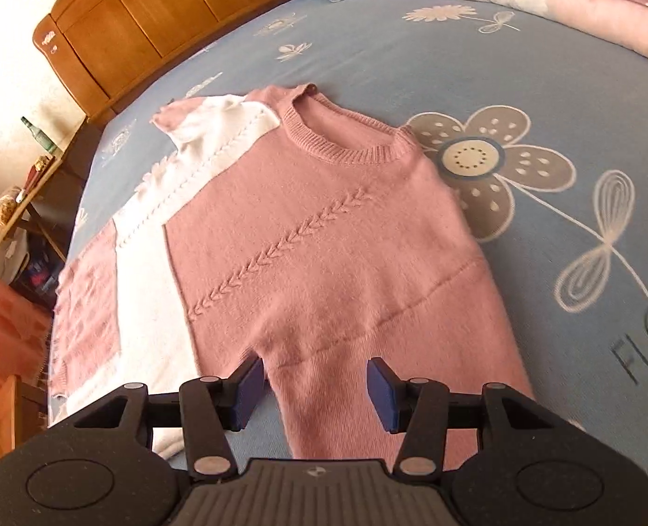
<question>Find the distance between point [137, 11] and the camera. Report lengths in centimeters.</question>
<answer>92.9 centimeters.</answer>
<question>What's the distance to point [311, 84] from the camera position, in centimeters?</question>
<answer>43.2 centimeters.</answer>
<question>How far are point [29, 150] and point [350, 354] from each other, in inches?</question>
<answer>68.0 inches.</answer>
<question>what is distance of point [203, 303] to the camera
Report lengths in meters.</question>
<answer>0.298 meters.</answer>
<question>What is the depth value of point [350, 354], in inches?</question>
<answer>8.2 inches.</answer>
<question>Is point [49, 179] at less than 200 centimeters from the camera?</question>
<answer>Yes.</answer>
